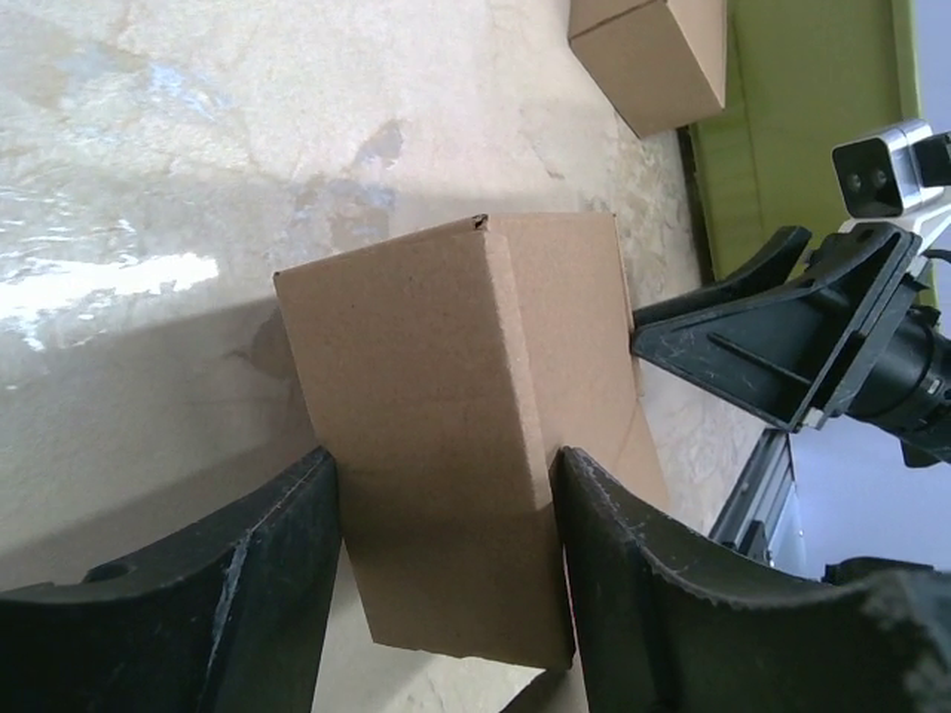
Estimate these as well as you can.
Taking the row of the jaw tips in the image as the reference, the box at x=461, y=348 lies above it.
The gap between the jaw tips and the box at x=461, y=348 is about 1.6 in.
